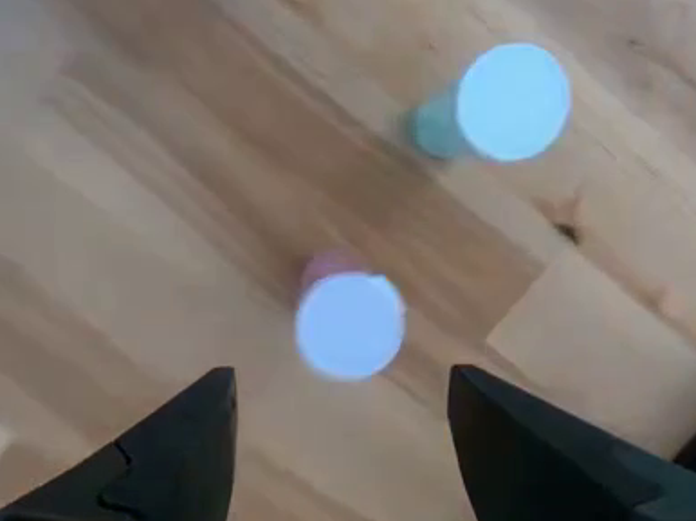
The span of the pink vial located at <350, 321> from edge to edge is 2.7 centimeters.
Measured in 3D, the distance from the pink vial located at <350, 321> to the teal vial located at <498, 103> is 6.1 centimeters.
